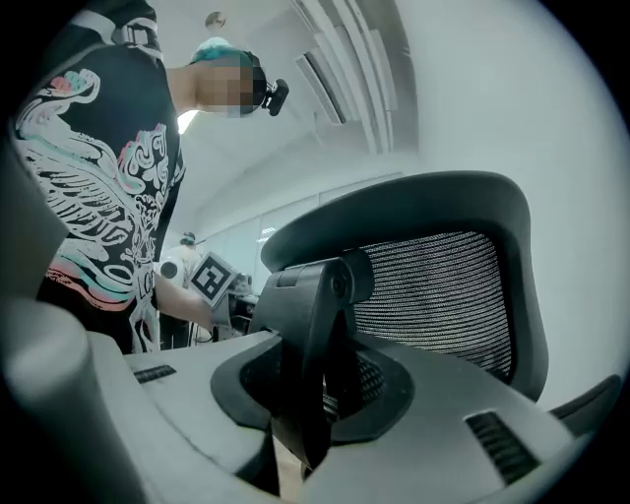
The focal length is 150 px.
Q1. closer one? the spot at column 185, row 199 / the spot at column 304, row 179
A1. The spot at column 304, row 179

Q2. What distance is the spot at column 262, row 129 from the camera at?
A2. 1.88 m

Q3. Estimate how far from the lens the spot at column 230, row 158 is.
A3. 2.32 m

Q4. What's the depth of the spot at column 218, row 148 in this frame?
A4. 2.05 m

